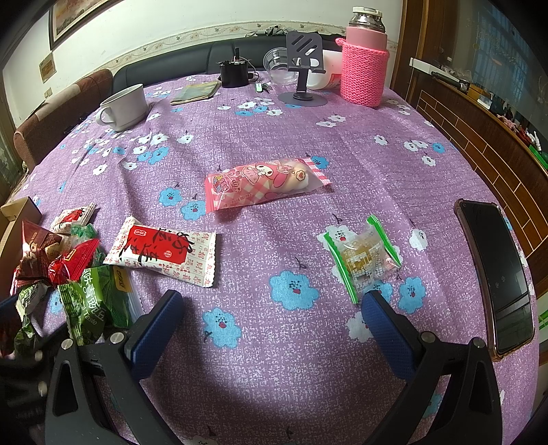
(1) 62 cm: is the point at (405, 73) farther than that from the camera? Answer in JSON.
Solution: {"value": true}
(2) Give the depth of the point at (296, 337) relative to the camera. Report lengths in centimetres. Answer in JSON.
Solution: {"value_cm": 10.0}
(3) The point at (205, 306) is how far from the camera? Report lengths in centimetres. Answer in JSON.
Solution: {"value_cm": 11.0}
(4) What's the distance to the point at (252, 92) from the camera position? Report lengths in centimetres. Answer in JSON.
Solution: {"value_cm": 32.4}
